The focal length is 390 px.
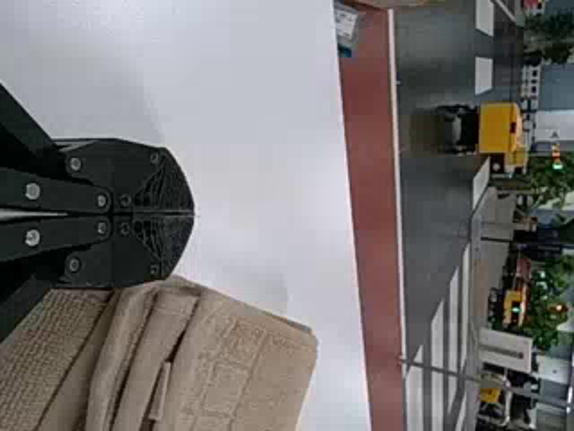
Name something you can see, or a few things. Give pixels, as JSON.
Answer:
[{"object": "towel", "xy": [244, 358]}]

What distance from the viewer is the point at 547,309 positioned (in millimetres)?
8824

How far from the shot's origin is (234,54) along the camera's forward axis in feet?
0.926

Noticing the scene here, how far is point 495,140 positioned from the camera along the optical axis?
408.2 cm

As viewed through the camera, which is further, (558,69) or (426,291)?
(558,69)

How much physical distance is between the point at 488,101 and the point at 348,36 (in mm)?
6084

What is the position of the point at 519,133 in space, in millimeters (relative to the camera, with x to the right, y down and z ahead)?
(2582, -910, 4071)

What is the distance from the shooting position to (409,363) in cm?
325.3

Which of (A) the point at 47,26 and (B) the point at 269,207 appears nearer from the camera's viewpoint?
(A) the point at 47,26

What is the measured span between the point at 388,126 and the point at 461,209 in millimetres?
3056

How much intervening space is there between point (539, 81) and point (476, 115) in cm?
1005.2

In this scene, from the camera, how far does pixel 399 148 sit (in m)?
3.034

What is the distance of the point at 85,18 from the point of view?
201 millimetres

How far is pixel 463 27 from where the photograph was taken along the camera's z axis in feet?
15.511

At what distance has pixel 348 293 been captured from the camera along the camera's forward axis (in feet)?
1.523

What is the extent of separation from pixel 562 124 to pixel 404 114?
459.04 inches

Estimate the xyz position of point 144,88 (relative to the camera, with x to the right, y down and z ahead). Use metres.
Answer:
(-0.081, -0.073, 0.230)

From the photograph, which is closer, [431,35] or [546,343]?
[431,35]
